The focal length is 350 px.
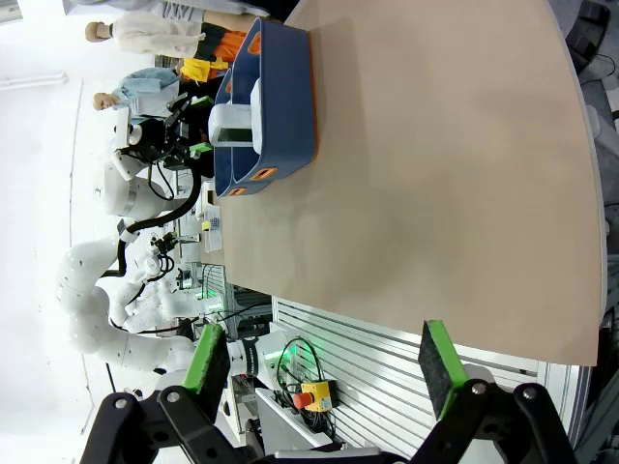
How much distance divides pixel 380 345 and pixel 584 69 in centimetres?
116.8

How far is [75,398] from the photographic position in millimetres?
3917

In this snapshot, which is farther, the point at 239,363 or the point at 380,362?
the point at 239,363

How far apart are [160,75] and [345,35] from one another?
2599mm

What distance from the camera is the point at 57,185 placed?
13.332 ft

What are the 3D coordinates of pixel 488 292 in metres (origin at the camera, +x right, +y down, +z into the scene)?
(0.152, 0.046, 0.269)

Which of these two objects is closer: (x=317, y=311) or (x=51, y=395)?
(x=317, y=311)

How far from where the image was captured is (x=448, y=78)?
0.295 meters

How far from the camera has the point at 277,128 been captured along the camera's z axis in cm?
50.6

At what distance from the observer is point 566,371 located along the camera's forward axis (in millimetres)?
306

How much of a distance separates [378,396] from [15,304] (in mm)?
5293

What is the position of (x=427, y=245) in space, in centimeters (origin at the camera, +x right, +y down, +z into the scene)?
(11.7, 0.6, 33.8)

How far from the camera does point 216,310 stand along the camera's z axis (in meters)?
2.064

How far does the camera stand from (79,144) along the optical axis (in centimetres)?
423.7

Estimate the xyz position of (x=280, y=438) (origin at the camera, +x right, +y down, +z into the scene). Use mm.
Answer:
(-97, 666, 1036)

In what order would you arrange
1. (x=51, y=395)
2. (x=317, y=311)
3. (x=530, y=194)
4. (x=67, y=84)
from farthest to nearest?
(x=67, y=84) → (x=51, y=395) → (x=317, y=311) → (x=530, y=194)

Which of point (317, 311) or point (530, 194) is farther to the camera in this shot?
point (317, 311)

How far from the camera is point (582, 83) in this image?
2.844 ft

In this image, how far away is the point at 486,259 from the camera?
27.2cm

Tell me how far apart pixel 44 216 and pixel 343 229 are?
5178 mm

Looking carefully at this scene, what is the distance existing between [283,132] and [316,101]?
0.282 ft

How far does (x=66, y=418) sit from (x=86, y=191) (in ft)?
11.137

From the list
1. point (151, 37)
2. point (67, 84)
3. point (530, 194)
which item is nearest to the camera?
point (530, 194)
